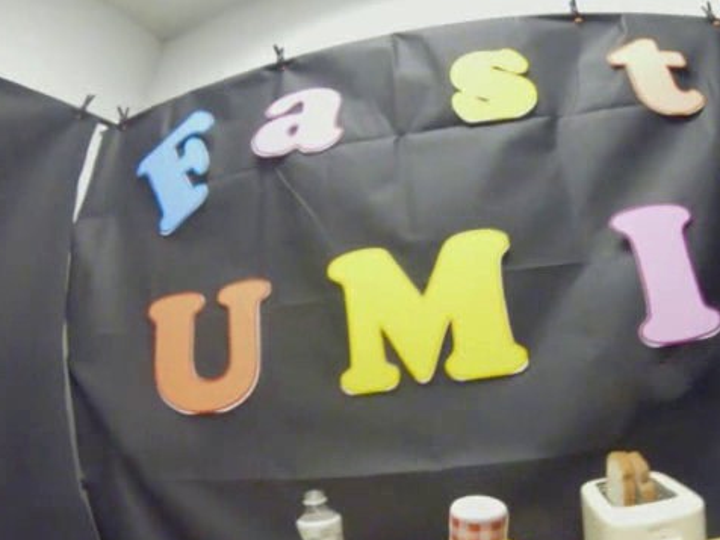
### Camera-to-point x=335, y=218 range?
98.3 centimetres.

### distance camera point x=636, y=12
99.5 centimetres.

### Measured from the camera, is point x=127, y=239 farther than point x=318, y=268?
Yes.

### the depth at point x=563, y=102?
95.3 centimetres.

### what depth is point x=498, y=37 at
106.4 centimetres.

### Please tell me the depth of point x=153, y=369 as seen from the camera.
99.0 centimetres.

### Point x=335, y=218 is how far from point x=127, y=239?
56.0 centimetres.

